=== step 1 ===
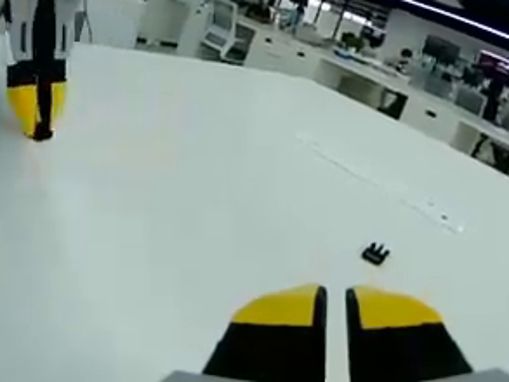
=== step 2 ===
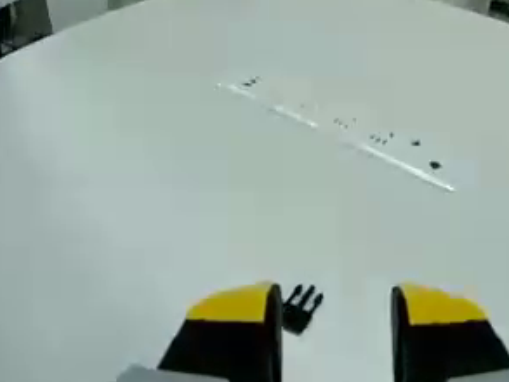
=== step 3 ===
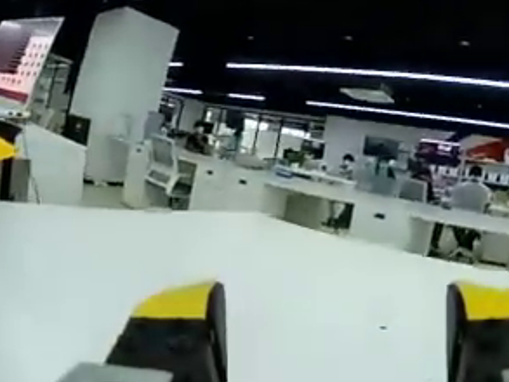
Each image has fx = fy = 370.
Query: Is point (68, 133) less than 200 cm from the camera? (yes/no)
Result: no
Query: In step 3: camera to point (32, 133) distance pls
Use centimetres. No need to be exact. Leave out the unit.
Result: 206
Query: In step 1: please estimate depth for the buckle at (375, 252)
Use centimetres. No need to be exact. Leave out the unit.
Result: 31
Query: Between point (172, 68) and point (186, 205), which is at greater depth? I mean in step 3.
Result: point (172, 68)
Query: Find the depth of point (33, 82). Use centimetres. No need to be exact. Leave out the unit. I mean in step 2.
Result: 46
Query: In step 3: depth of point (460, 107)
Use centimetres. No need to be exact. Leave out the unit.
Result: 379
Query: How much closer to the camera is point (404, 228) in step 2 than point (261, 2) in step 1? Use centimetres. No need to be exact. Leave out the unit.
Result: 420
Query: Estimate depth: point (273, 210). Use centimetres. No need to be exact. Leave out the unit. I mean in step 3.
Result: 297
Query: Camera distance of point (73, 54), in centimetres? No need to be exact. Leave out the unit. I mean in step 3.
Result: 449
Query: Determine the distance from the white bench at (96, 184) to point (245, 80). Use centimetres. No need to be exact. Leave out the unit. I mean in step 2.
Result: 21
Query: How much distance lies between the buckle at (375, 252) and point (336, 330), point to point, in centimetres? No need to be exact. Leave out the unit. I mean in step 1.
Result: 11
